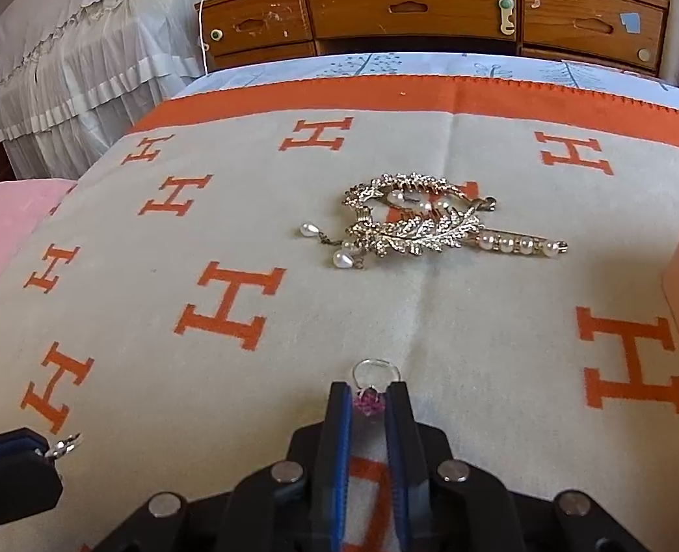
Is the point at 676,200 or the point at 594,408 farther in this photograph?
the point at 676,200

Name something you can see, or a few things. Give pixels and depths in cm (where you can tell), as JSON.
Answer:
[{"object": "blanket", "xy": [236, 362], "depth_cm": 15.4}, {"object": "silver ring", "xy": [377, 373]}]

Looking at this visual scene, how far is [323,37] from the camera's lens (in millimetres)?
869

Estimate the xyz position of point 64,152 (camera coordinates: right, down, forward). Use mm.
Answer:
(-1159, -520, 1316)

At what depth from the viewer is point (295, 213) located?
21.2 cm

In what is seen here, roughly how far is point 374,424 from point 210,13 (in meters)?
1.141

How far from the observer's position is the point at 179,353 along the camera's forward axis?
0.163 meters

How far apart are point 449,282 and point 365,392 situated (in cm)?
6.0

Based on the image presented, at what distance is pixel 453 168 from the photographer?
0.216 m

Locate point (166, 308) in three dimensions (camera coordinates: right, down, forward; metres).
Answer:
(-0.086, 0.015, 0.183)

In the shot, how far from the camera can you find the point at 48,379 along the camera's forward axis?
0.548 ft

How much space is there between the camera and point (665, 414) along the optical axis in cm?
10.1

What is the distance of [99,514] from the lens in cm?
11.6

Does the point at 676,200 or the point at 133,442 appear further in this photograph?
the point at 676,200

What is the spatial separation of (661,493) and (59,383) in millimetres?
265

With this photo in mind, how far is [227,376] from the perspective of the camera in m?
0.150

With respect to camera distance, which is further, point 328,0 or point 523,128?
point 328,0

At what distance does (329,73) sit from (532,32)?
0.614 m
